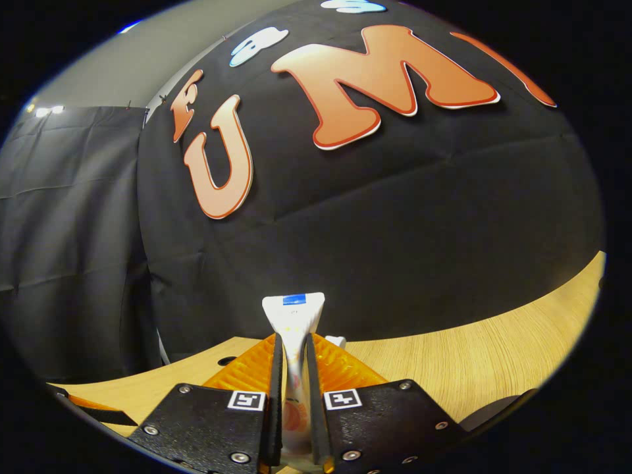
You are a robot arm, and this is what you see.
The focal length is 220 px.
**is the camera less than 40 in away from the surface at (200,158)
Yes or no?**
yes

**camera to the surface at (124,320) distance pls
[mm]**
424 mm

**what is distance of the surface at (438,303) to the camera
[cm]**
26.1 cm

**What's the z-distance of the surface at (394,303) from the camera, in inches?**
11.6 in

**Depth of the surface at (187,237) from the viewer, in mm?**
541 mm

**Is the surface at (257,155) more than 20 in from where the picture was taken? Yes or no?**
no

